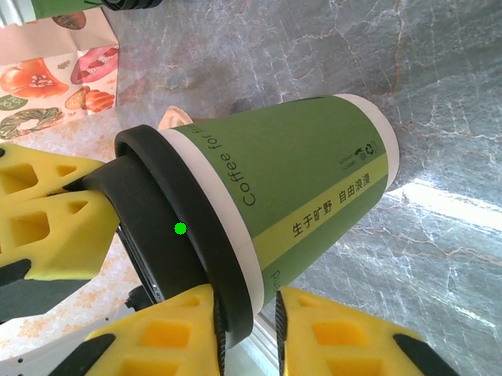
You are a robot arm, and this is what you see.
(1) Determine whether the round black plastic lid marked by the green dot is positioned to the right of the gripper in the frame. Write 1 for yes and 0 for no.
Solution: 0
